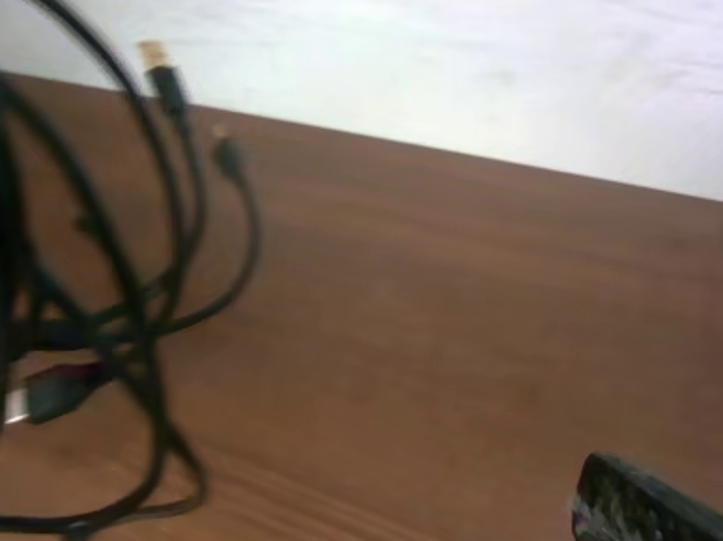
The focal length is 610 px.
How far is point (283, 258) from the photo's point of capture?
22.23 inches

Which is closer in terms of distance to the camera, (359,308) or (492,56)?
(359,308)

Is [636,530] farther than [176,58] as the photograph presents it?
No

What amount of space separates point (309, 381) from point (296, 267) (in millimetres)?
117

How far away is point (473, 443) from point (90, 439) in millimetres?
290

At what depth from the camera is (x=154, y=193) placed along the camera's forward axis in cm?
61.4

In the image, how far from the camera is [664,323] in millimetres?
533

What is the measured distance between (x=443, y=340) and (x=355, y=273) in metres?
0.100

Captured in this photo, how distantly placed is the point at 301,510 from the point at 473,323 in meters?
0.210

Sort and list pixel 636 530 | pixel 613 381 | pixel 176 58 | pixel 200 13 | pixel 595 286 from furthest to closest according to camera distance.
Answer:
pixel 176 58 > pixel 200 13 > pixel 595 286 > pixel 613 381 > pixel 636 530

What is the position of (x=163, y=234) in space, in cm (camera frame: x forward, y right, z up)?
(57.9, -19.5, 3.6)

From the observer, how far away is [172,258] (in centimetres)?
55.6

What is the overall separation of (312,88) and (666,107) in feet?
1.088

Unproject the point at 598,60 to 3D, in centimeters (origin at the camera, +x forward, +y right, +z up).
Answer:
(54.6, 20.2, 18.1)

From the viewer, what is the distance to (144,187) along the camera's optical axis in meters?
0.618

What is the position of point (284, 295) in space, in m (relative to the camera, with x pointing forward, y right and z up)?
(0.538, -0.069, -0.022)

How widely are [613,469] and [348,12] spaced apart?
550 millimetres

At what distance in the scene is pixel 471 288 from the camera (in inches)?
21.65

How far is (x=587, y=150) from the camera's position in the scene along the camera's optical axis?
618mm

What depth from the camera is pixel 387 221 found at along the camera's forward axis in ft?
1.960

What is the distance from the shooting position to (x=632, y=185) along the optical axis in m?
0.636

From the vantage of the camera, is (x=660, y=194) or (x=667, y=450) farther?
(x=660, y=194)

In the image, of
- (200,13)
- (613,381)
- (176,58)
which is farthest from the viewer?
(176,58)
